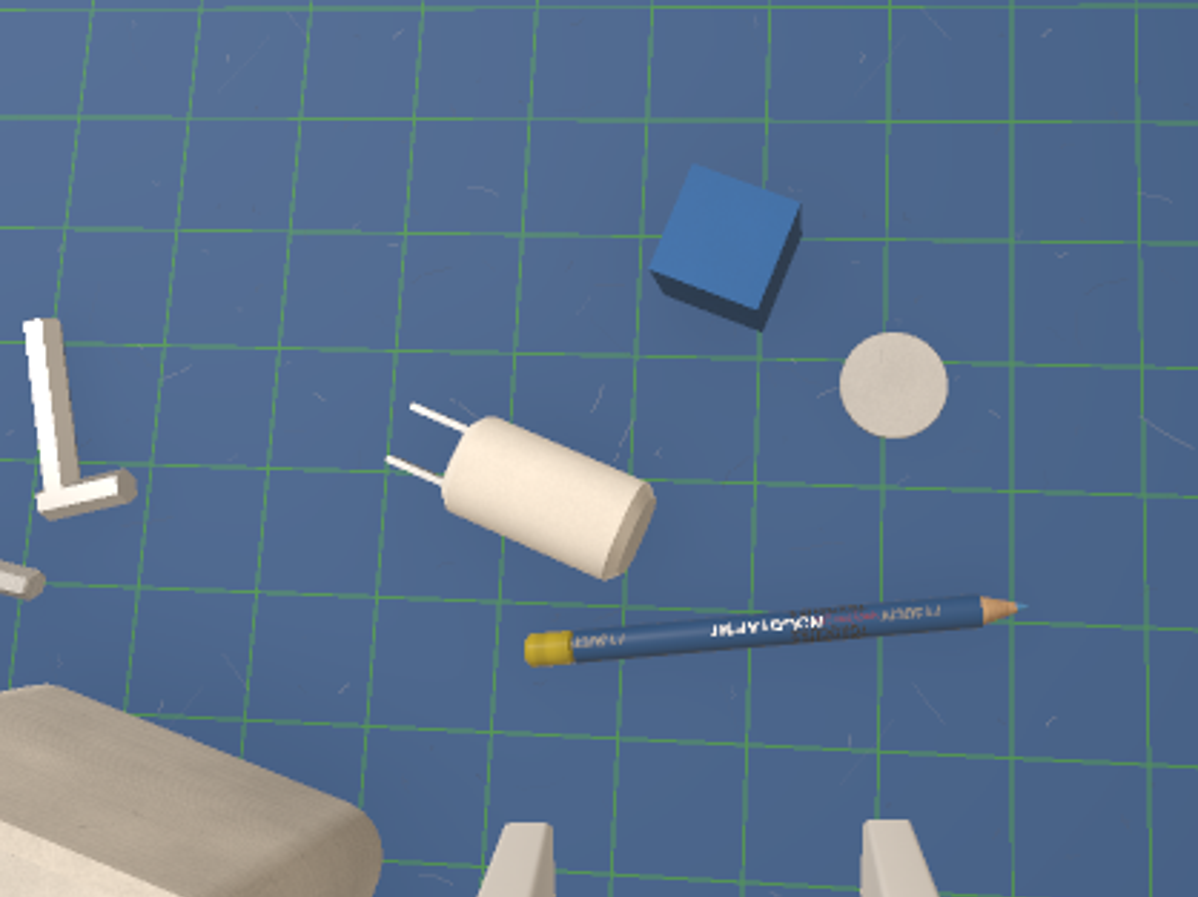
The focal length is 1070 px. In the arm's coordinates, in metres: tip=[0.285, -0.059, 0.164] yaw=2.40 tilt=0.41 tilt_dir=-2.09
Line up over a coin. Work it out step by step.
Coin: at (892, 385)
Spot straight below the gripper: (744, 747)
Error right in the image ≈ 0.035 m
Error up in the image ≈ 0.081 m
Image right, in the arm's axes = (cos(yaw), sin(yaw)) = (cos(2.40), sin(2.40)) = (-0.737, 0.675)
Image up, in the arm's axes = (-sin(yaw), cos(yaw)) = (-0.675, -0.737)
Move = error right * image right + error up * image up = 0.035 * (-0.737, 0.675) + 0.081 * (-0.675, -0.737) = (-0.080, -0.036) m
Goal = tip + move = (0.285, -0.059) + (-0.080, -0.036) = (0.205, -0.095) m
Length of the move = sqrt((-0.080)^2 + (-0.036)^2) = 0.088 m
Lined up before the move (within 0.02 m)? 0.088 >= 0.02, so no
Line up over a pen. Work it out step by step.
Pen: at (766, 629)
Spot straight below the gripper: (744, 747)
Error right in the image ≈ 0.005 m
Error up in the image ≈ 0.027 m
Image right, in the arm's axes = (cos(yaw), sin(yaw)) = (cos(2.40), sin(2.40)) = (-0.737, 0.675)
Image up, in the arm's axes = (-sin(yaw), cos(yaw)) = (-0.675, -0.737)
Move = error right * image right + error up * image up = 0.005 * (-0.737, 0.675) + 0.027 * (-0.675, -0.737) = (-0.022, -0.017) m
Goal = tip + move = (0.285, -0.059) + (-0.022, -0.017) = (0.263, -0.076) m
Length of the move = sqrt((-0.022)^2 + (-0.017)^2) = 0.028 m
Lined up before the move (within 0.02 m)? 0.028 >= 0.02, so no
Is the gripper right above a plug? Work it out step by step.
Plug: at (543, 494)
Spot straight below the gripper: (744, 747)
Error right in the image ≈ -0.041 m
Error up in the image ≈ 0.056 m
Image right, in the arm's axes = (cos(yaw), sin(yaw)) = (cos(2.40), sin(2.40)) = (-0.737, 0.675)
Image up, in the arm's axes = (-sin(yaw), cos(yaw)) = (-0.675, -0.737)
Move = error right * image right + error up * image up = -0.041 * (-0.737, 0.675) + 0.056 * (-0.675, -0.737) = (-0.008, -0.069) m
Goal = tip + move = (0.285, -0.059) + (-0.008, -0.069) = (0.277, -0.128) m
Length of the move = sqrt((-0.008)^2 + (-0.069)^2) = 0.069 m
Lined up (within 0.02 m)? 0.069 >= 0.02, so no
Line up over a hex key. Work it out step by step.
Hex key: at (58, 434)
Spot straight below the gripper: (744, 747)
Error right in the image ≈ -0.161 m
Error up in the image ≈ 0.071 m
Image right, in the arm's axes = (cos(yaw), sin(yaw)) = (cos(2.40), sin(2.40)) = (-0.737, 0.675)
Image up, in the arm's axes = (-sin(yaw), cos(yaw)) = (-0.675, -0.737)
Move = error right * image right + error up * image up = -0.161 * (-0.737, 0.675) + 0.071 * (-0.675, -0.737) = (0.071, -0.161) m
Goal = tip + move = (0.285, -0.059) + (0.071, -0.161) = (0.356, -0.220) m
Length of the move = sqrt(0.071^2 + (-0.161)^2) = 0.176 m
Lined up before the move (within 0.02 m)? 0.176 >= 0.02, so no
